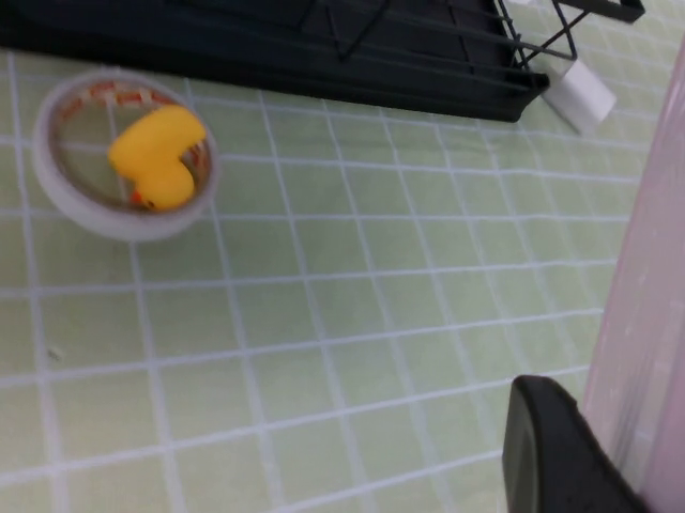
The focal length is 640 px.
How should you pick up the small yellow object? Close your gripper gently around its body and lift it straight up.
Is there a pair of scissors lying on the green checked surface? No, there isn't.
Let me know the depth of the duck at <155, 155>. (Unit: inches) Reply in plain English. 12.9 inches.
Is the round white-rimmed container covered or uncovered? Uncovered
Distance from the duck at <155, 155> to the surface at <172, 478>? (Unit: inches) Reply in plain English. Approximately 6.2 inches.
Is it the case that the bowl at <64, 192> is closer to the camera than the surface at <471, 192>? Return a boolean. true
